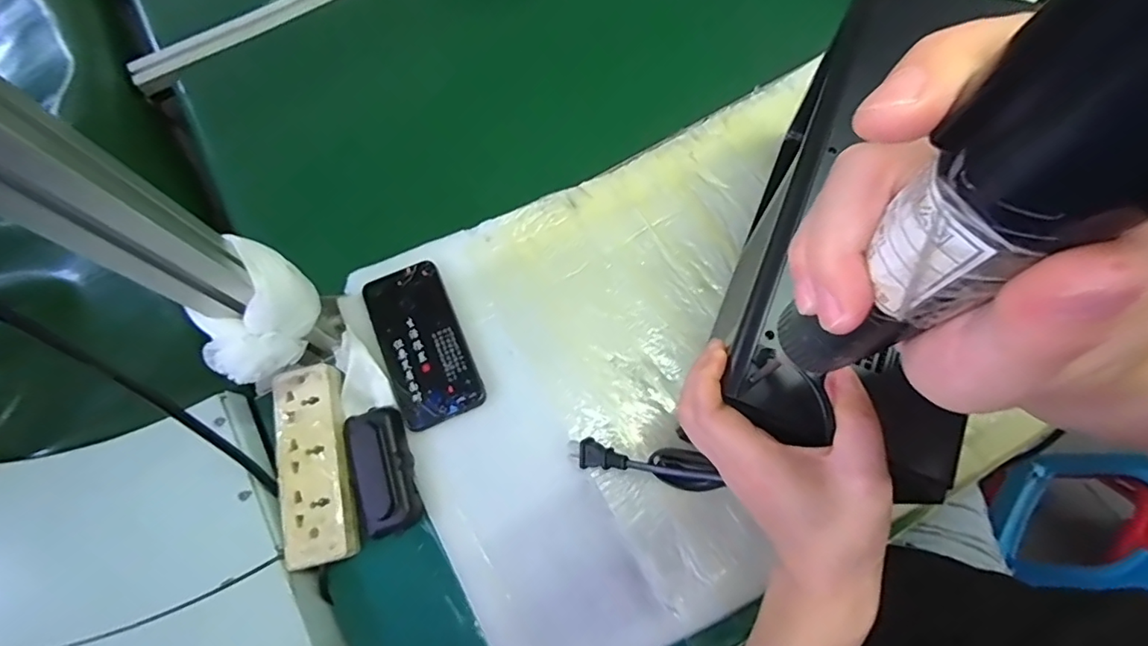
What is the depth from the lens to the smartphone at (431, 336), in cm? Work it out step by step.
Edge pixels: (390, 273), (448, 419)
True size parallel to the image plane ≈ 14.8 cm
Size in the image = √((448 − 390)² + (419 − 273)²) = 157 px
Focal length ≈ 540 px
Depth = focal length × true size ÷ size in the image = 540 × 14.8 ÷ 157 = 50.9 cm
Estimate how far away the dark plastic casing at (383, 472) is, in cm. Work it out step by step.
Edge pixels: (370, 410), (396, 533)
True size parallel to the image plane ≈ 10.8 cm
Size in the image = √((396 − 370)² + (533 − 410)²) = 126 px
Depth = focal length × true size ÷ size in the image = 540 × 10.8 ÷ 126 = 46.3 cm
